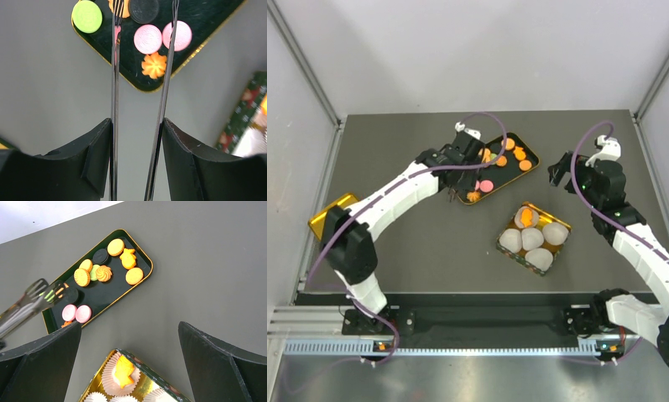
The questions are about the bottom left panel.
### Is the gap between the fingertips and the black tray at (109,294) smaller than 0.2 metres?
no

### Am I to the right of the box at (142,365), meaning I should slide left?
no

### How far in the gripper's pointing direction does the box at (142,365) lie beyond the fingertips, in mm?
22 millimetres

